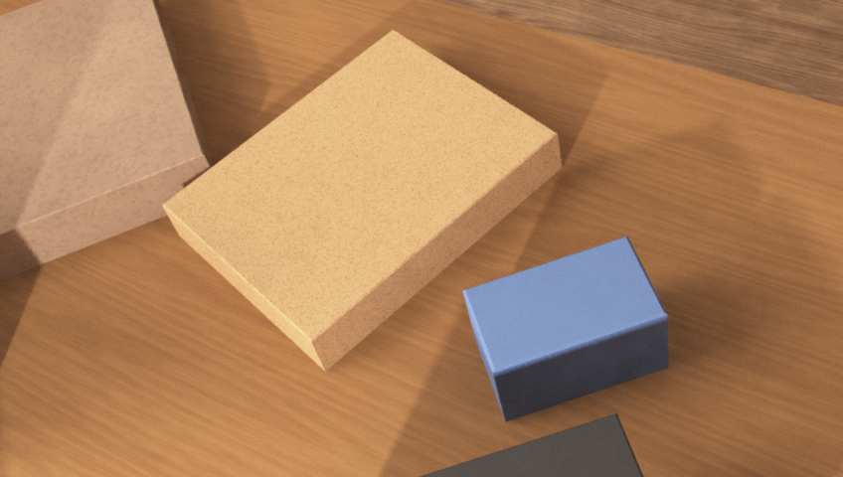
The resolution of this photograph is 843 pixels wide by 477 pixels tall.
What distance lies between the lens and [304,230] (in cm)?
59.9

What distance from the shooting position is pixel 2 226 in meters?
0.633

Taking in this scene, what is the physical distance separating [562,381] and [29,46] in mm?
413

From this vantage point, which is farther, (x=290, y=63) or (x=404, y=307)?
(x=290, y=63)

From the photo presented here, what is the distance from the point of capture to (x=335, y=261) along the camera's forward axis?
583 millimetres

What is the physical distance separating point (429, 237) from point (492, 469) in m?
0.162

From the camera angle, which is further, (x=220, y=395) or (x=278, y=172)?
(x=278, y=172)

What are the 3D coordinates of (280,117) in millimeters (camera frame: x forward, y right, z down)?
(653, -80, -68)

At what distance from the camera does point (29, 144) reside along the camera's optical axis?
0.669m

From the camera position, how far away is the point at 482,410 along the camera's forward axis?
54.9 cm

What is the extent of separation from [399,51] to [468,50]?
0.175 feet

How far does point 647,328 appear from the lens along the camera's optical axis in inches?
20.19

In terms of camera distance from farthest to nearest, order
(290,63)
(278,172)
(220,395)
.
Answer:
1. (290,63)
2. (278,172)
3. (220,395)

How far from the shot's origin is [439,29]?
71.8 centimetres

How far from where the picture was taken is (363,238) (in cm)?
58.9

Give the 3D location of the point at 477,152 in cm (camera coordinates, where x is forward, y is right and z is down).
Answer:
(61.0, 3.0, -4.6)

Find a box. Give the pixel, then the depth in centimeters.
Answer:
(363, 194), 60.7 centimeters

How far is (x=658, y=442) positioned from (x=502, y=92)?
0.791 feet
